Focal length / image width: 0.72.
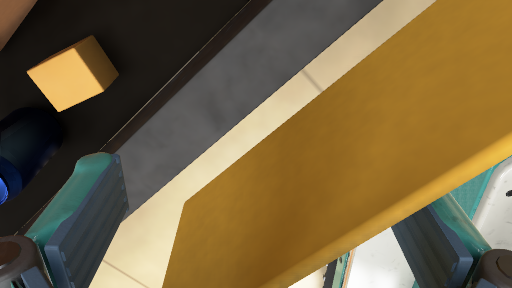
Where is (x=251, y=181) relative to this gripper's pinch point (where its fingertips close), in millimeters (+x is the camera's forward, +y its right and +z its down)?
(10, -3, 0)

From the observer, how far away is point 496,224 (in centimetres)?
40.8

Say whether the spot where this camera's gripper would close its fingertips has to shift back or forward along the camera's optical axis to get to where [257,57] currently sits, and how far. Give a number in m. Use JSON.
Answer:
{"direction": "forward", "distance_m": 0.176}

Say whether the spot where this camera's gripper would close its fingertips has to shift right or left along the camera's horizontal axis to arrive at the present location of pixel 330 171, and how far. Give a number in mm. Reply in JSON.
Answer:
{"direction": "right", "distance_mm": 22}

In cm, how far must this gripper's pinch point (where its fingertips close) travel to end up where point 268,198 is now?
1.0

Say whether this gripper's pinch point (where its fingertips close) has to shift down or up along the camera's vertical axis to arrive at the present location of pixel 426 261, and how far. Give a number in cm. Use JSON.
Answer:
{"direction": "down", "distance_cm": 1.9}

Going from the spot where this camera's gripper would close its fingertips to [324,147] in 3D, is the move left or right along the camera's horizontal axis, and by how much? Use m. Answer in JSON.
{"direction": "right", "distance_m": 0.022}

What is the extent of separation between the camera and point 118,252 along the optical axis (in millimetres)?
739

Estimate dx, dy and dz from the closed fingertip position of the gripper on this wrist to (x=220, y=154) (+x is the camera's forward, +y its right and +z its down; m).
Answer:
(0.485, -0.060, 0.003)

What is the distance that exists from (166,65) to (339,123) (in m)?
0.329

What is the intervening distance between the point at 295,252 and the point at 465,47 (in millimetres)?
75

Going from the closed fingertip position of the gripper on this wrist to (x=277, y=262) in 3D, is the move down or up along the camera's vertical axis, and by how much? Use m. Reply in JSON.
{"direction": "down", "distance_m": 0.018}

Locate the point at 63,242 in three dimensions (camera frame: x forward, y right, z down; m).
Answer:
(0.093, -0.048, 0.025)

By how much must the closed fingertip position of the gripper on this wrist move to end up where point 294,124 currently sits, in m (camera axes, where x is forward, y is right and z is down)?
(0.016, 0.015, -0.023)

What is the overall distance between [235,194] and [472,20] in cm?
10.0

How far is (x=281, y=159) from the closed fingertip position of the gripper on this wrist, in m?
0.013

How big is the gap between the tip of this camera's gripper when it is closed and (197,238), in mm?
35

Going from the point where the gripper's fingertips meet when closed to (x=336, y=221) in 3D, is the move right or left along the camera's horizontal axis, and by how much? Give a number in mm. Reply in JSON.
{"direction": "right", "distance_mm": 20}

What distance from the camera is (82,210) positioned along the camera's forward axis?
10.3cm

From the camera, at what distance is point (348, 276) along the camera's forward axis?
54.5 centimetres
